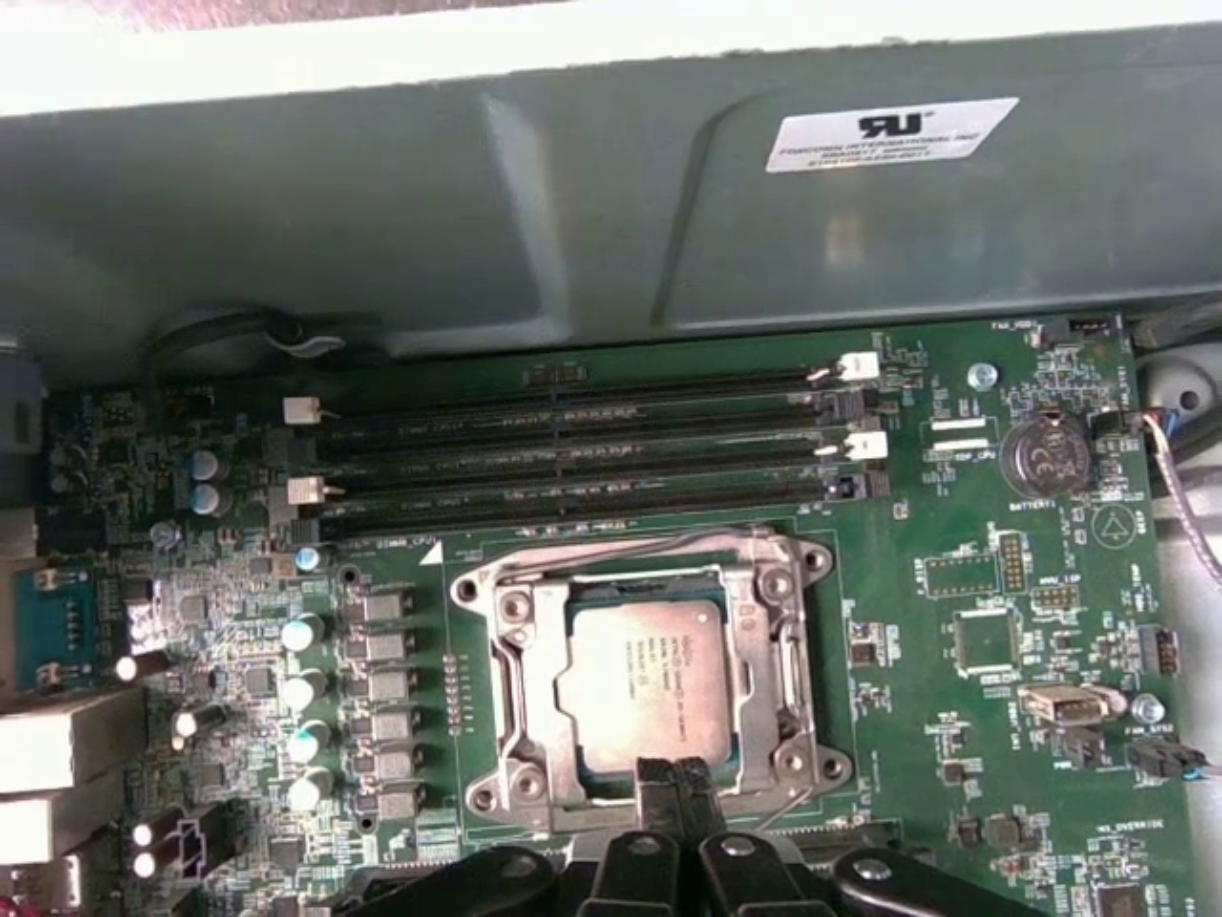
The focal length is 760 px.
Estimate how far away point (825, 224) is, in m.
0.14
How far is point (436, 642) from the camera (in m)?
0.20
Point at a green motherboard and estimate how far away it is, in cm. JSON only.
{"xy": [440, 591], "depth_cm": 20.5}
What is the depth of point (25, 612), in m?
0.19
